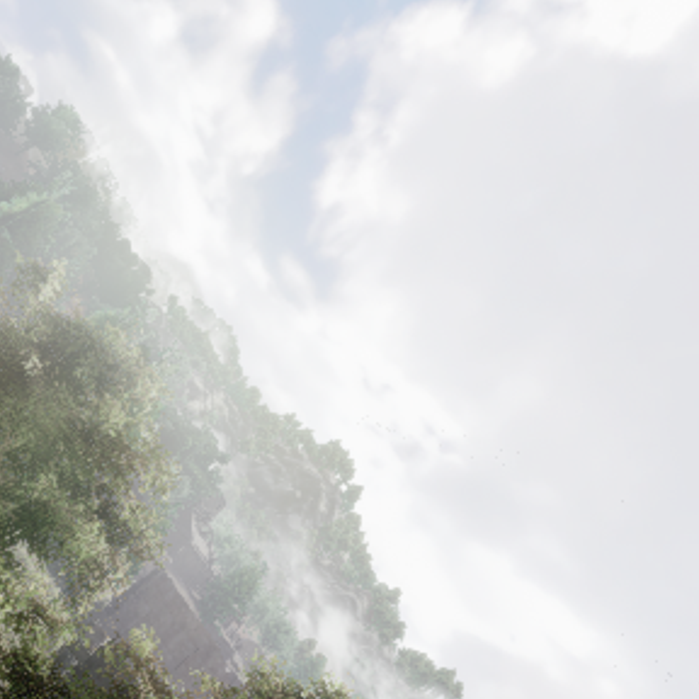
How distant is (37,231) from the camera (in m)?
43.7

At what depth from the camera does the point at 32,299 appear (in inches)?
654

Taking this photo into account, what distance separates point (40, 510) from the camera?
44.9 ft

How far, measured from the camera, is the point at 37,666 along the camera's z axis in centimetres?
852

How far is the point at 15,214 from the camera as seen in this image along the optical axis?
141 ft

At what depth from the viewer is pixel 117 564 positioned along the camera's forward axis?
518 inches

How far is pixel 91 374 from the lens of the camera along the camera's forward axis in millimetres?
14642

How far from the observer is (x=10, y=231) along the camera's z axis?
43.3 meters
